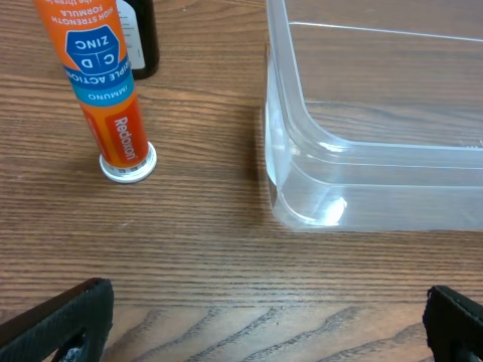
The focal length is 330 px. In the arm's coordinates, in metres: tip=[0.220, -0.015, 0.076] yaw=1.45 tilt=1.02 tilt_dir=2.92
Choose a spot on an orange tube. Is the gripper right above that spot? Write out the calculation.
Orange tube: pixel (82, 23)
Going straight down, the gripper lands at: (237, 335)
Error right in the image ~ -0.071 m
Error up in the image ~ 0.089 m
Image right, in the arm's axes = (cos(yaw), sin(yaw)) = (cos(1.45), sin(1.45)) = (0.121, 0.993)
Image up, in the arm's axes = (-sin(yaw), cos(yaw)) = (-0.993, 0.121)
Move = error right * image right + error up * image up = -0.071 * (0.121, 0.993) + 0.089 * (-0.993, 0.121) = (-0.097, -0.060) m
Target = tip + move = (0.220, -0.015) + (-0.097, -0.060) = (0.123, -0.075) m
Distance to move = sqrt((-0.097)**2 + (-0.060)**2) = 0.114 m
Lined up (within 0.02 m)? 0.114 >= 0.02, so no
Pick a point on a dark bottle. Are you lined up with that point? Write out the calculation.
Dark bottle: pixel (142, 29)
Going straight down, the gripper lands at: (237, 335)
Error right in the image ~ -0.077 m
Error up in the image ~ 0.179 m
Image right, in the arm's axes = (cos(yaw), sin(yaw)) = (cos(1.45), sin(1.45)) = (0.121, 0.993)
Image up, in the arm's axes = (-sin(yaw), cos(yaw)) = (-0.993, 0.121)
Move = error right * image right + error up * image up = -0.077 * (0.121, 0.993) + 0.179 * (-0.993, 0.121) = (-0.187, -0.055) m
Target = tip + move = (0.220, -0.015) + (-0.187, -0.055) = (0.033, -0.070) m
Distance to move = sqrt((-0.187)**2 + (-0.055)**2) = 0.195 m
Lined up (within 0.02 m)? 0.195 >= 0.02, so no
